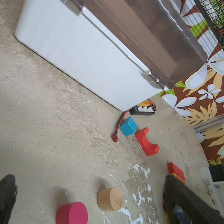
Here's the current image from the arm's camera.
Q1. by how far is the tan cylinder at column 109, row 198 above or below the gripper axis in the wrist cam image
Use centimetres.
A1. down 14.0 cm

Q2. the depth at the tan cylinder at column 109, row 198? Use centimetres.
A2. 22.8 cm

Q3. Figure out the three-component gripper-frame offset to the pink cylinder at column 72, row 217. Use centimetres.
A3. left 2.0 cm / down 11.1 cm / forward 4.0 cm

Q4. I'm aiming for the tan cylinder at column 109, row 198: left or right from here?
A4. right

